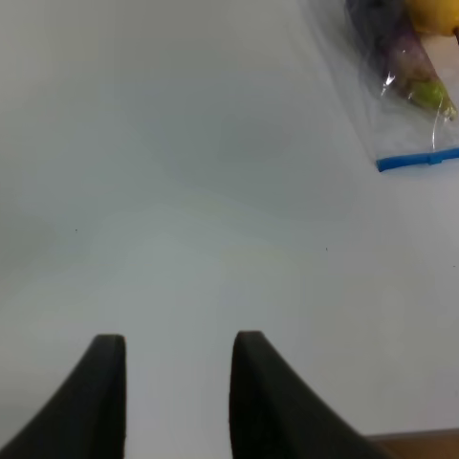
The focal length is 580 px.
| side offset from the jaws to the blue strip (centimetres; use signs: + is right) | +19 |
| the bag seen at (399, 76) relative offset (hand frame) (centimetres; count right and down and forward as positive) | +19, -1, +38 |
| end effector to the blue strip axial (centimetres) | 32 |
